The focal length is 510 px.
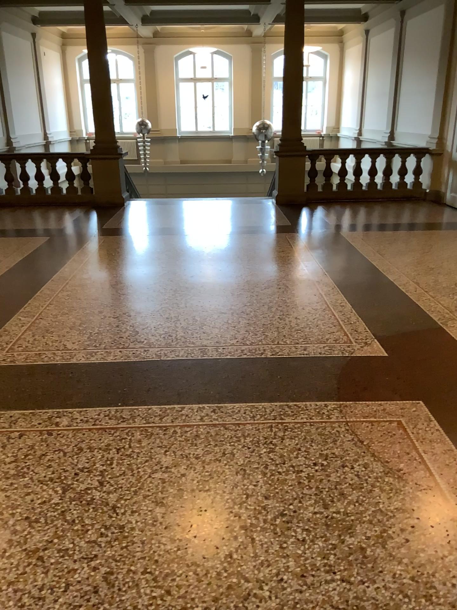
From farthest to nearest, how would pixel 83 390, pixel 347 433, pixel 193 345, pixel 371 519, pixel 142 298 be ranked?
pixel 142 298
pixel 193 345
pixel 83 390
pixel 347 433
pixel 371 519

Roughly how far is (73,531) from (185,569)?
0.48 metres

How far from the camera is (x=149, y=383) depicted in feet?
9.86

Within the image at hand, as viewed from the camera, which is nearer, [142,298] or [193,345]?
[193,345]

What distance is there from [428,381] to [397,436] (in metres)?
0.64

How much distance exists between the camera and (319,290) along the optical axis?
454 centimetres

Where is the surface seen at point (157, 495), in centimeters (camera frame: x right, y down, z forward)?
(-29, 82, 212)

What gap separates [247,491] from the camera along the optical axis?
2139 millimetres

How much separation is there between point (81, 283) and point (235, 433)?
281 cm

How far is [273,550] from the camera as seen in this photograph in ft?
6.04

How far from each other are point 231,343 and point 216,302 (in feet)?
2.66

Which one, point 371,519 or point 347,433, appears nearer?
point 371,519

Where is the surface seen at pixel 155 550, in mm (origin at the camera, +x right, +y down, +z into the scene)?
(-266, 919, 1848)

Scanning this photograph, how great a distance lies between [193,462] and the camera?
2.33m

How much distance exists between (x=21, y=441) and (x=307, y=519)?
143 centimetres

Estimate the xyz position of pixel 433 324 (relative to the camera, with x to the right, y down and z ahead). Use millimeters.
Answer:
(1550, 194, 3814)

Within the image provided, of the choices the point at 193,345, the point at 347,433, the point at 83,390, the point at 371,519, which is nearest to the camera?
the point at 371,519

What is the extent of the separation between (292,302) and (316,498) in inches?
91.8

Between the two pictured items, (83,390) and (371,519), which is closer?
(371,519)

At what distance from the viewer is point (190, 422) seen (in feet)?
8.64

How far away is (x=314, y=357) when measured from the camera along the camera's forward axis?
3320mm

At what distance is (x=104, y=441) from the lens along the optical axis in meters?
2.48

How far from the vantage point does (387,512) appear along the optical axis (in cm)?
201
